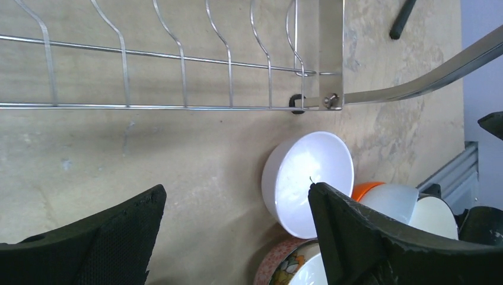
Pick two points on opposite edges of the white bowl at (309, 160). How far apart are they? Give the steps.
Real span ≈ 10.7 cm
Opposite edges: (275, 217), (340, 139)
Span in the image = √((340 - 275)² + (217 - 139)²) = 102 px
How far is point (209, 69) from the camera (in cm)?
24.3
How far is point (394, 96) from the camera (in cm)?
19.3
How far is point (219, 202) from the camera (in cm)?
26.2
